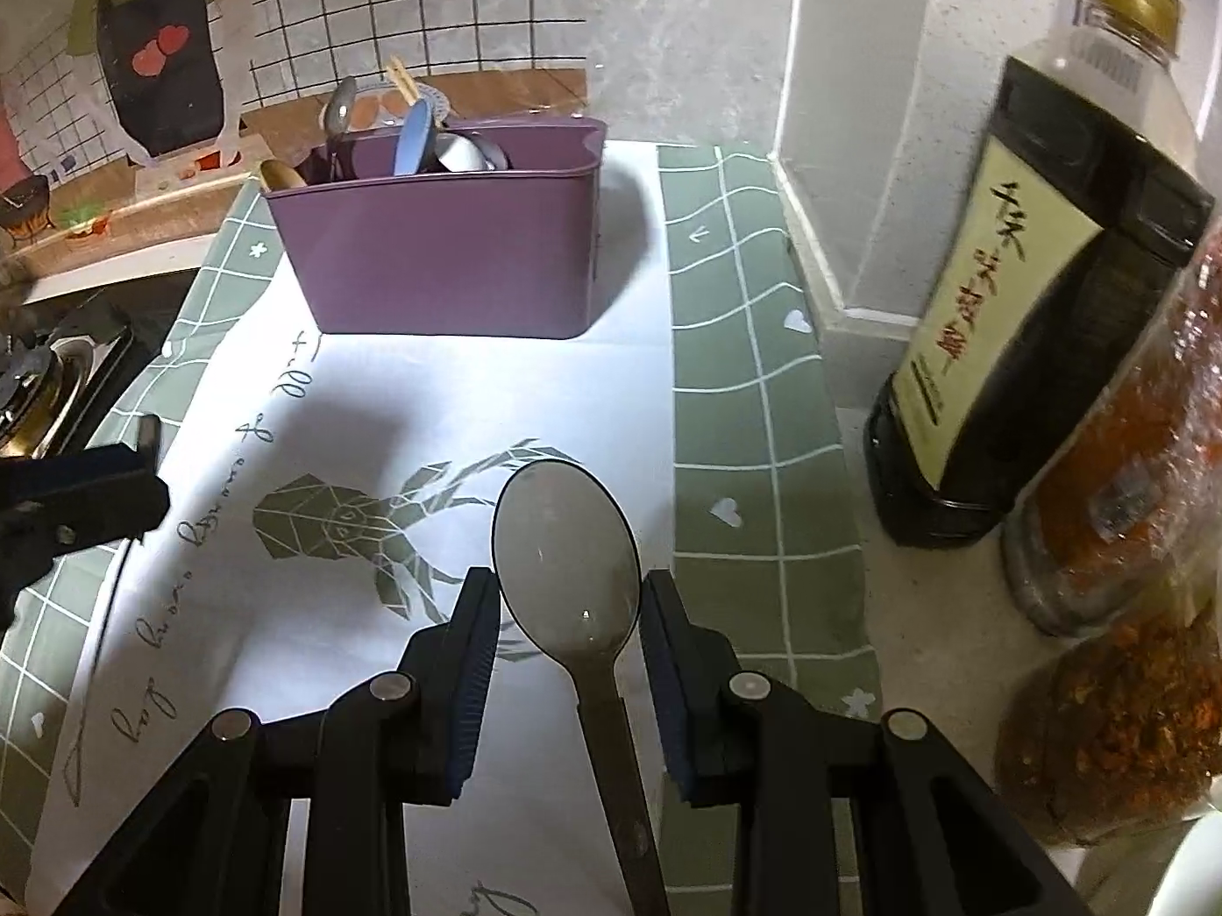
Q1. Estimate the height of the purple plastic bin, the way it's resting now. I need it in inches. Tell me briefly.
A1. I'd say 4 inches.

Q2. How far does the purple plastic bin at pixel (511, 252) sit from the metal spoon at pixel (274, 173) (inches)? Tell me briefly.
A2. 6 inches or so.

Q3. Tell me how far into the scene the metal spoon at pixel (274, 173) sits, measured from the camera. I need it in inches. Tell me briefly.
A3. The camera is 10 inches from the metal spoon at pixel (274, 173).

